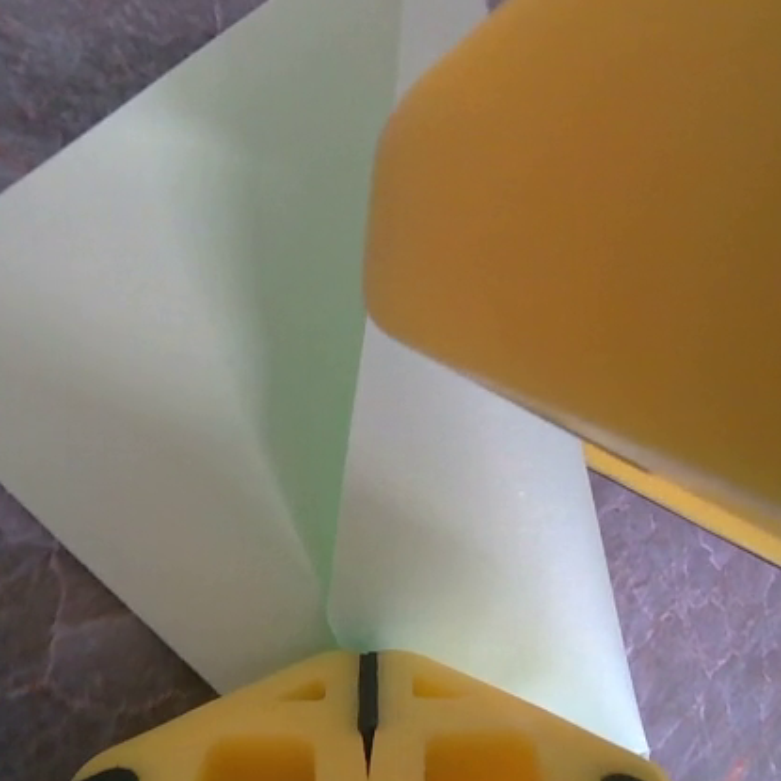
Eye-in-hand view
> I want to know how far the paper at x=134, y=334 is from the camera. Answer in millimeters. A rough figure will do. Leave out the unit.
73
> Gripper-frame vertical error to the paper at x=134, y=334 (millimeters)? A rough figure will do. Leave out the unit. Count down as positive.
-48
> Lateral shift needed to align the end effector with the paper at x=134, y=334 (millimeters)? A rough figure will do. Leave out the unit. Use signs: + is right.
-23
